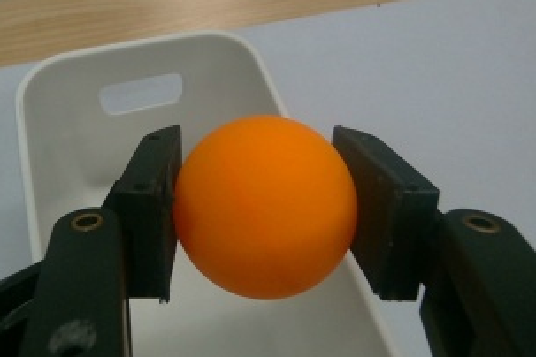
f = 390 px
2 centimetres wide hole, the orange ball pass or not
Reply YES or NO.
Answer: NO
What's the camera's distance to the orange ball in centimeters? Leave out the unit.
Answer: 8.0
